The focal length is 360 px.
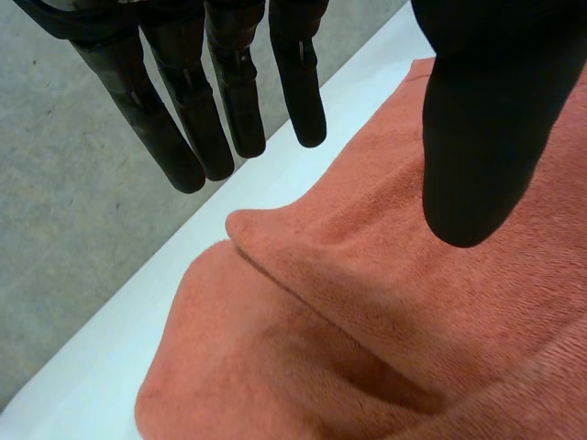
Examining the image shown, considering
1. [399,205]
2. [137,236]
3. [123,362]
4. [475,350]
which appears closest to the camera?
[475,350]

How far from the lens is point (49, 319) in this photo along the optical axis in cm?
55.0

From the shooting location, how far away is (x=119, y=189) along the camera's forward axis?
0.560 m

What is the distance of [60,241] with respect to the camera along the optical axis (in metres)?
0.535

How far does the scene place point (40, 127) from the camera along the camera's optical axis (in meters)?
0.490

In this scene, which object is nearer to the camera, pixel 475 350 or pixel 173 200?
pixel 475 350

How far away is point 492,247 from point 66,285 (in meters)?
0.583

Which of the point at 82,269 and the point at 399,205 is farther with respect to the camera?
the point at 82,269

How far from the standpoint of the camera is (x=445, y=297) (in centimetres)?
22.1

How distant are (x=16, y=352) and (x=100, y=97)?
1.317 feet

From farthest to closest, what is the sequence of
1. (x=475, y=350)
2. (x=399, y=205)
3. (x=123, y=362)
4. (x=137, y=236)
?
(x=137, y=236) > (x=123, y=362) > (x=399, y=205) > (x=475, y=350)

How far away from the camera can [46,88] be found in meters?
0.483

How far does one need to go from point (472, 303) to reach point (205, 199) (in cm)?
50.1

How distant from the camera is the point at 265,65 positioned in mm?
665

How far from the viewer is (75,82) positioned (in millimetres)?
497

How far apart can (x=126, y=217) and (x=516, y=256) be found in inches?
21.25

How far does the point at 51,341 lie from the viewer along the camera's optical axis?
556mm

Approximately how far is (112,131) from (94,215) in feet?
0.432

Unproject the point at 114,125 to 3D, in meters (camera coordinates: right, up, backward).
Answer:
(-0.269, 0.147, -0.535)

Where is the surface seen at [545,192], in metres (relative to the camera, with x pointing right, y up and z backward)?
(0.168, 0.020, -0.239)

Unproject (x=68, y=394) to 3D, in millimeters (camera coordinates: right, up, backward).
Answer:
(-278, -211, -438)

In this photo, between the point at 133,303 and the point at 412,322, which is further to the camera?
the point at 133,303

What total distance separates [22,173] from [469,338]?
57.1 cm
